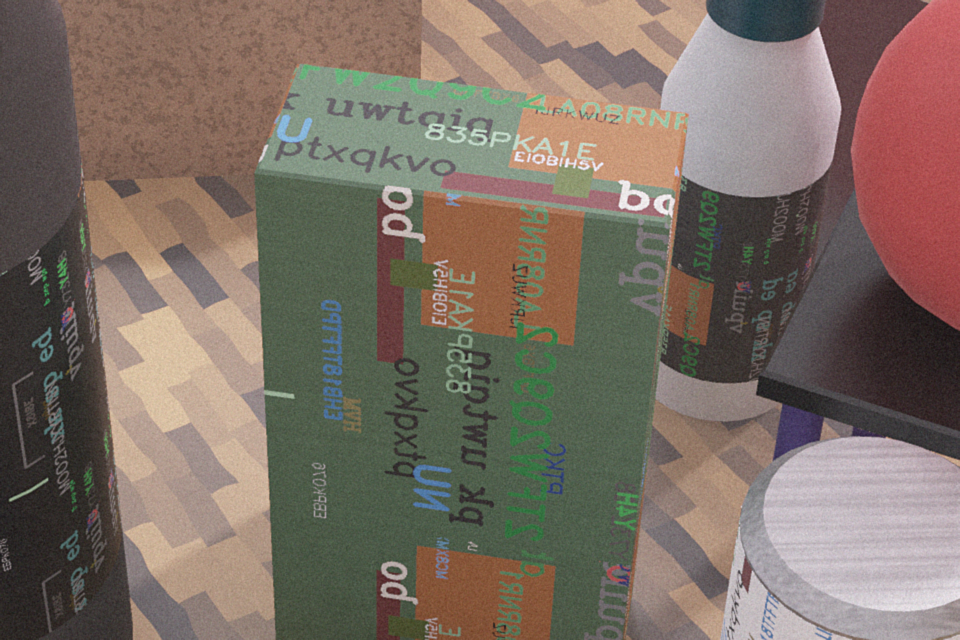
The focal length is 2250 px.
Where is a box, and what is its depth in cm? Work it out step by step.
Position in the image: (459, 355)
Opposite edges: (262, 348), (655, 394)
Size in the image = √((655 - 262)² + (394 - 348)²) = 396 px
True size ≈ 8.7 cm
Distance = focal length × true size / size in the image = 2250 × 8.7 / 396 = 49.4 cm
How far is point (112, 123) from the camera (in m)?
0.69
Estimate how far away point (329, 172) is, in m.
0.46
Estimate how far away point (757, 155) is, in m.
0.57
